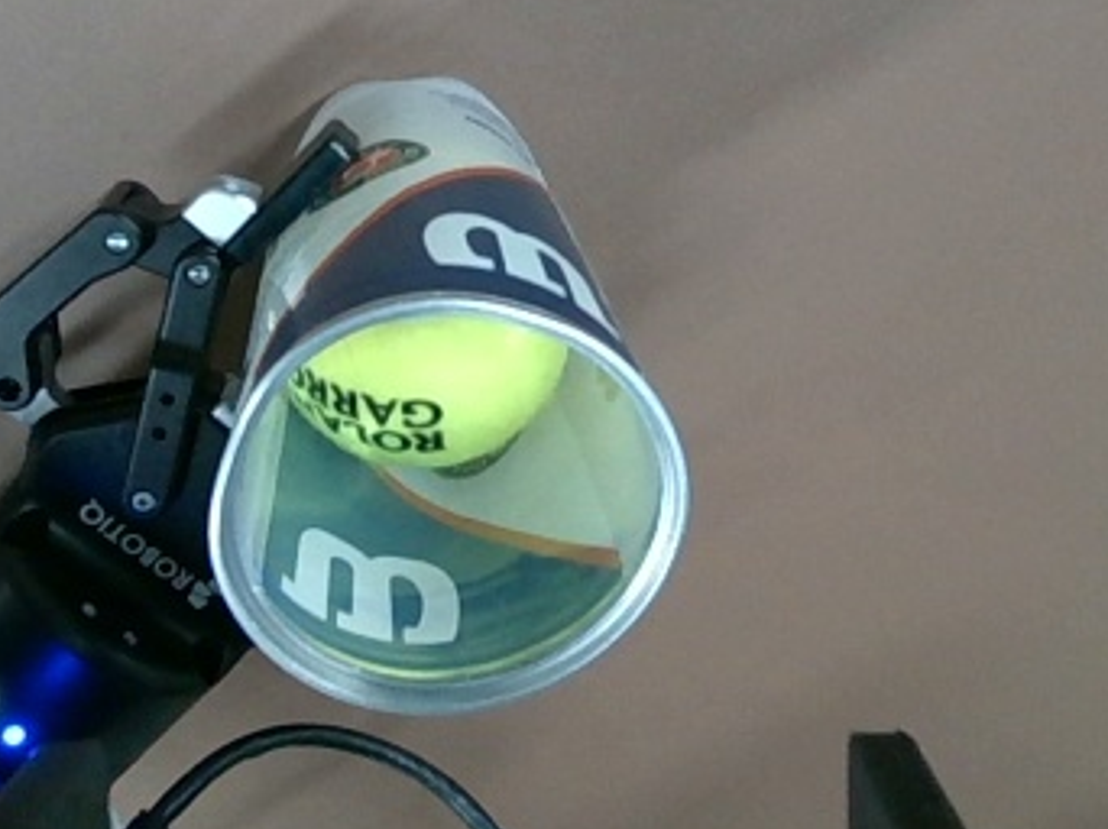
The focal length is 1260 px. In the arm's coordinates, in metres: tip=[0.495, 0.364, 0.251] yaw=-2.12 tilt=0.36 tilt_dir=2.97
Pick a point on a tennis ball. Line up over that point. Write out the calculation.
Tennis ball: at (442, 393)
Going straight down, the gripper lands at: (438, 399)
Error right in the image ~ 0.000 m
Error up in the image ~ 0.001 m
Image right, in the arm's axes = (cos(yaw), sin(yaw)) = (cos(-2.12), sin(-2.12)) = (-0.522, -0.853)
Image up, in the arm's axes = (-sin(yaw), cos(yaw)) = (0.853, -0.522)
Move = error right * image right + error up * image up = 0.000 * (-0.522, -0.853) + 0.001 * (0.853, -0.522) = (0.001, -0.001) m
Target = tip + move = (0.495, 0.364) + (0.001, -0.001) = (0.496, 0.363) m
Distance to move = sqrt(0.001**2 + (-0.001)**2) = 0.001 m
Already lined up (within 0.02 m)? 0.001 < 0.02, so yes
